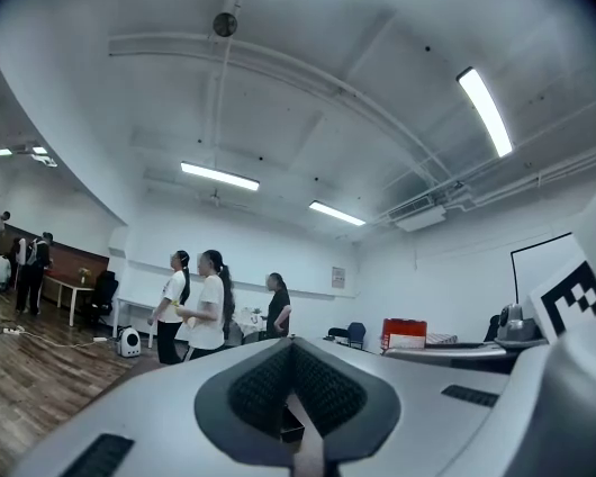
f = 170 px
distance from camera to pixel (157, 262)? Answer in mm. 3085 mm
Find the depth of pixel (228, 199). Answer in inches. 153 in
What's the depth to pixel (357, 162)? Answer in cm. 295 cm
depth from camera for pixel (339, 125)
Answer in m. 2.33 m
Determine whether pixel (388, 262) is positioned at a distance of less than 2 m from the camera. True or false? false
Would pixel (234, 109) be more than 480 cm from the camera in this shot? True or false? false
